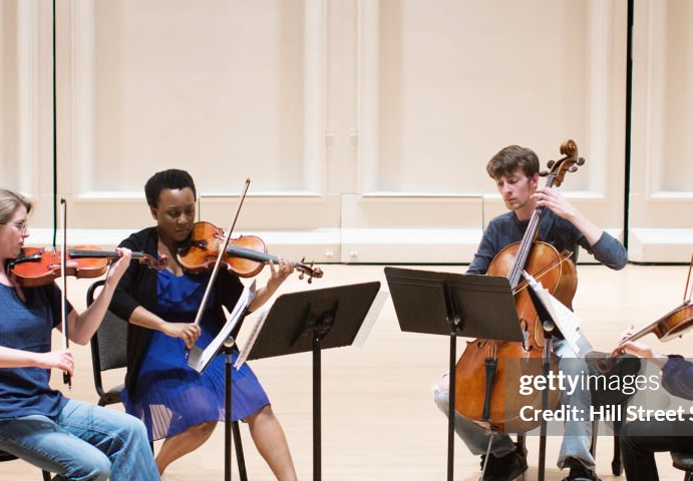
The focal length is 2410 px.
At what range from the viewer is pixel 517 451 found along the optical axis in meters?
8.22

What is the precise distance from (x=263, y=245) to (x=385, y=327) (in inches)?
236

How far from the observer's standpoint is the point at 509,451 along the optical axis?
26.8 ft

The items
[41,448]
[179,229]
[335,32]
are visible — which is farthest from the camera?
[335,32]

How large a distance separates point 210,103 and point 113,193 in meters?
1.06

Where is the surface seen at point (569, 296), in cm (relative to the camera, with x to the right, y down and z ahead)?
(71, 18, 771)

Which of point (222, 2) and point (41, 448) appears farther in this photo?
point (222, 2)

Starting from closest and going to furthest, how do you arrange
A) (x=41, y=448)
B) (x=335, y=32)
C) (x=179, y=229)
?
(x=41, y=448), (x=179, y=229), (x=335, y=32)

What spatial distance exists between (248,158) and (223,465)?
1088cm

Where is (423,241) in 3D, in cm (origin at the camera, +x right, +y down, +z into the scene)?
(61, 0, 1910)

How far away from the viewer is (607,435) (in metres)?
9.47

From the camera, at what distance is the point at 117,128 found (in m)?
19.4

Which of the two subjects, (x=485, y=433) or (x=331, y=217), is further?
(x=331, y=217)

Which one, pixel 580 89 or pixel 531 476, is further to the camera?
pixel 580 89

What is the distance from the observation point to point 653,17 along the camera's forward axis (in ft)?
63.0

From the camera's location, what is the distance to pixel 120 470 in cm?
661

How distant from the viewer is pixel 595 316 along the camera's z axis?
14128 millimetres

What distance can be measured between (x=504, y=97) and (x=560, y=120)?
51 centimetres

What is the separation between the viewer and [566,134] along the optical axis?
19.7 meters

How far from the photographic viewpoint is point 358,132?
1930 centimetres

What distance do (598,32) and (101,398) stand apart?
37.4 ft

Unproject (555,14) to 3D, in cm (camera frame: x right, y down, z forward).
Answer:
(168, -182, 1943)

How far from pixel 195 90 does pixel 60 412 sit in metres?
12.8
